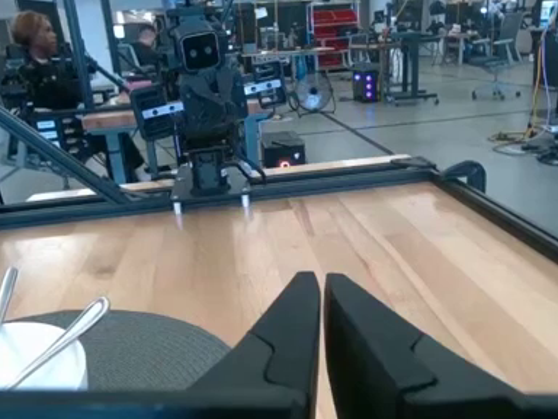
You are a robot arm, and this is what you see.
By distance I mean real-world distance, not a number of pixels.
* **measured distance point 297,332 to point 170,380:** 0.34m
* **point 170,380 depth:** 0.38m
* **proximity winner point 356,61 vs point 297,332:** point 297,332
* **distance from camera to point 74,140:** 1.89m
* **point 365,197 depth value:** 0.74m
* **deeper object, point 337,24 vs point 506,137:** point 337,24
